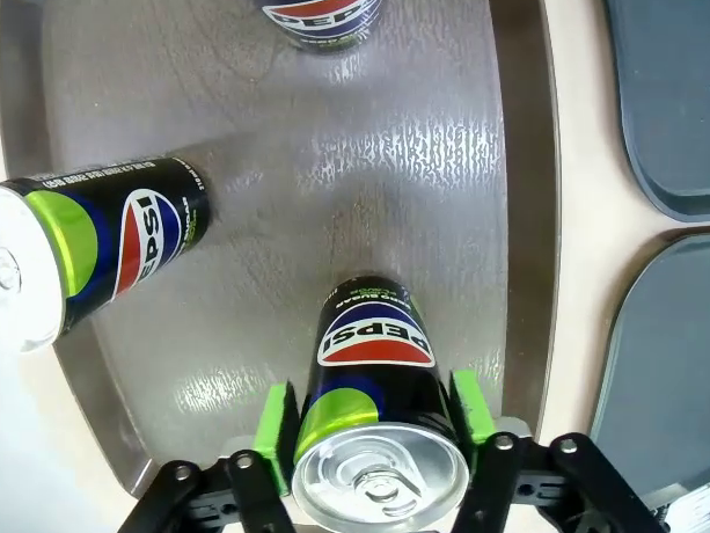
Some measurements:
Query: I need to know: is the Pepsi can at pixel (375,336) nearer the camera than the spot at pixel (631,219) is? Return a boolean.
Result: True
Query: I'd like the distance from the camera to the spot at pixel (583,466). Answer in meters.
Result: 0.082 m.
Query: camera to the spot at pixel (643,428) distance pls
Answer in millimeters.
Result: 252 mm.
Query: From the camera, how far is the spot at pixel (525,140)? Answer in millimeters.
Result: 181 mm.
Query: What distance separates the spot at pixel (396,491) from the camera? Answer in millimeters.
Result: 105 mm.
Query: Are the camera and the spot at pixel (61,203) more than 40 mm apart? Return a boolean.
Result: True
